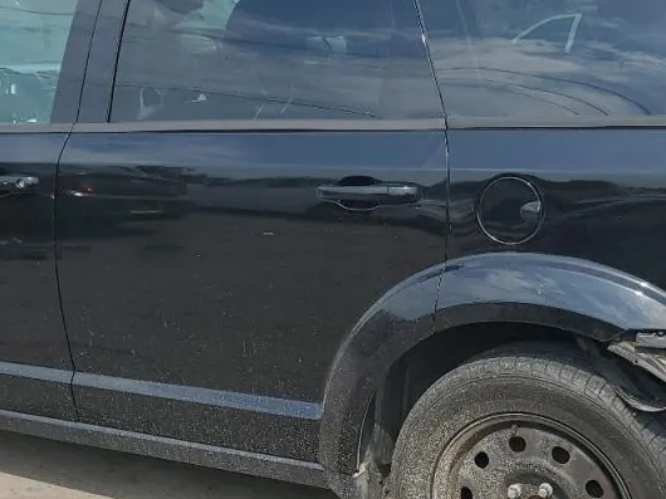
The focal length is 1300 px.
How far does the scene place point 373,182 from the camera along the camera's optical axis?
3481 millimetres

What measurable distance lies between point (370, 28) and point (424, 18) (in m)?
0.17

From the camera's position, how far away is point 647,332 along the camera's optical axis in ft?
10.2

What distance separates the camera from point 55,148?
4.02m

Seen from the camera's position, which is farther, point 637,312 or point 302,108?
point 302,108

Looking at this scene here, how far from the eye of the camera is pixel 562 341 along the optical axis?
3350mm

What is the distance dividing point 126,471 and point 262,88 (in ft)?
5.60

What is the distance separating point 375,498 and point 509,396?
0.63 m

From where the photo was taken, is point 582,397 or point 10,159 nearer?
point 582,397

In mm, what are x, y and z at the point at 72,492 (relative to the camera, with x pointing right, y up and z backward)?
(-924, -860, -4574)

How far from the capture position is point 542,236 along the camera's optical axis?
328 cm

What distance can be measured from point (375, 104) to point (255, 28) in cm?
49

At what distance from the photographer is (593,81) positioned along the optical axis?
3305 mm

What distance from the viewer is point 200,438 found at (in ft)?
12.9

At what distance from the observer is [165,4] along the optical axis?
13.0 feet

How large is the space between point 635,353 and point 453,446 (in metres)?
0.59

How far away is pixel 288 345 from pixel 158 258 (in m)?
0.48

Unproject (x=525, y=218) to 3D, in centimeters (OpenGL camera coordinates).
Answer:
(49, 8, -329)

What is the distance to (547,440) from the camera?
3.31m

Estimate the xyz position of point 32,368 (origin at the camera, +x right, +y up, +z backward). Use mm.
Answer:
(-974, -388, -4204)
